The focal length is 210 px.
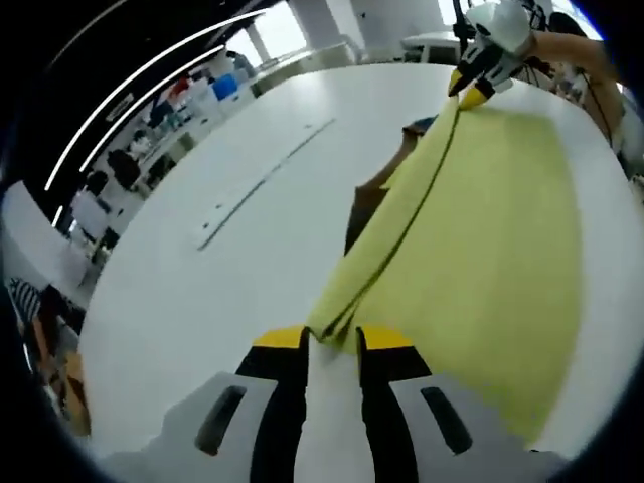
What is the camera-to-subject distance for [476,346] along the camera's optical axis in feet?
0.313

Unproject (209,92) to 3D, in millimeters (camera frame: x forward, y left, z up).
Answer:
(1472, 1191, 1431)

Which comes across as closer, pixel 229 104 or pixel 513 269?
pixel 513 269

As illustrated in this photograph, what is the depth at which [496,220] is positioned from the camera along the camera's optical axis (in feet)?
0.430

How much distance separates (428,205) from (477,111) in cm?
21.7

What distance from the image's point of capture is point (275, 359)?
7.6cm

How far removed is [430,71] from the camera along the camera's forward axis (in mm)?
368

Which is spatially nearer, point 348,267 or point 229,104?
point 348,267

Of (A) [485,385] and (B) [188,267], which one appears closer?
(A) [485,385]

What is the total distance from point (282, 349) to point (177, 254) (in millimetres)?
263

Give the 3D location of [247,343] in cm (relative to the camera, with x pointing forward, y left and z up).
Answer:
(14.6, 6.7, -8.4)

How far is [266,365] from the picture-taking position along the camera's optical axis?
7.1 cm

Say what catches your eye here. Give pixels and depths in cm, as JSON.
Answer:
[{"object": "white worktop", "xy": [231, 262], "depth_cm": 20.2}]

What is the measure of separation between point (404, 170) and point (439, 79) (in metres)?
0.356

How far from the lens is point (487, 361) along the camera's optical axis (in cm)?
8.7

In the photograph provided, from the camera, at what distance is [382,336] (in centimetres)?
9.6

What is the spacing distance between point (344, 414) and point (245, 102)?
2393 millimetres

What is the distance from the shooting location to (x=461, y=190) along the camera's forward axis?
15.9cm
